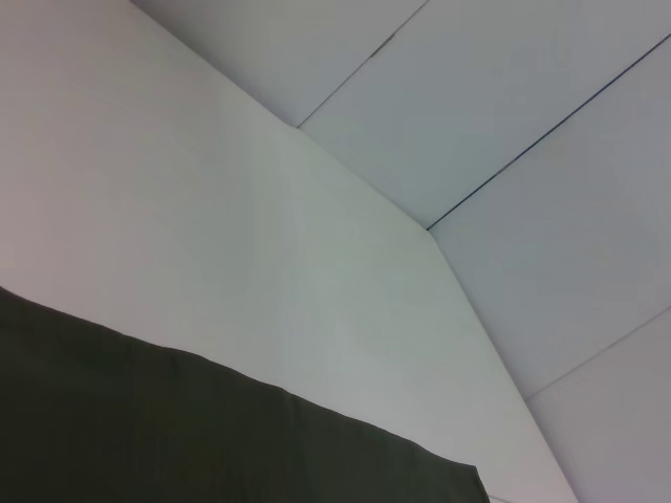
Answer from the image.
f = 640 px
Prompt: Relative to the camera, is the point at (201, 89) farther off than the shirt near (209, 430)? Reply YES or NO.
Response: YES

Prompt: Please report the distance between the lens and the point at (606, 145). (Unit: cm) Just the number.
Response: 101.1

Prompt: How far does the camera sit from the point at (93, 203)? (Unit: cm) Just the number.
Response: 44.8

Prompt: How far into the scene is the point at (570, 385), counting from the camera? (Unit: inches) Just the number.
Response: 36.4

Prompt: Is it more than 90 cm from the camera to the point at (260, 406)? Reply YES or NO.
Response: NO

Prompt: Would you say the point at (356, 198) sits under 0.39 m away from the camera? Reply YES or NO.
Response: NO

